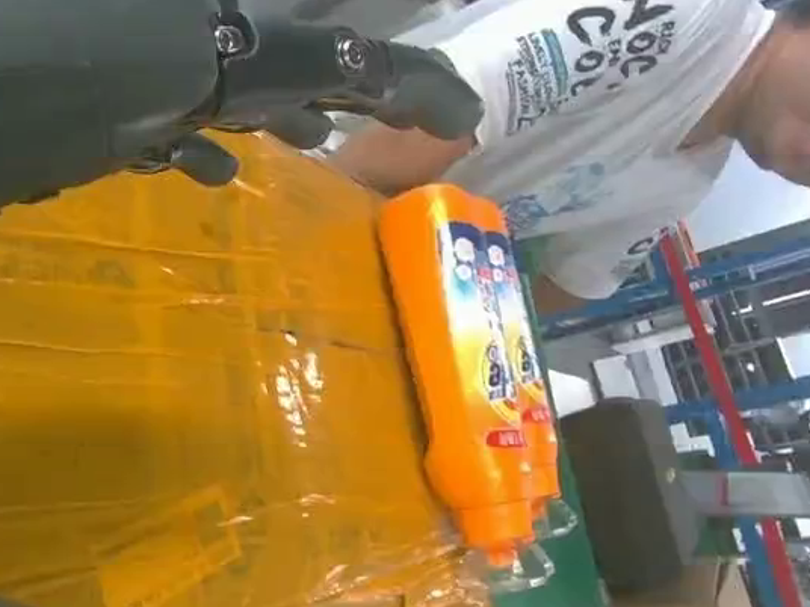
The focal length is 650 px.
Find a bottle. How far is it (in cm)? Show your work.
Pixel: (434, 240)
Endpoints: (423, 188), (497, 568)
Apparent span = √((497 - 423)² + (568 - 188)²) = 387 px
Actual span ≈ 28.0 cm
Distance from the camera = focal length · actual span / apparent span = 650 · 28.0 / 387 = 47.0 cm
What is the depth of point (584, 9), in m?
0.543
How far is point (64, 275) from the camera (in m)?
0.268
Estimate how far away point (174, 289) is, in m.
0.320
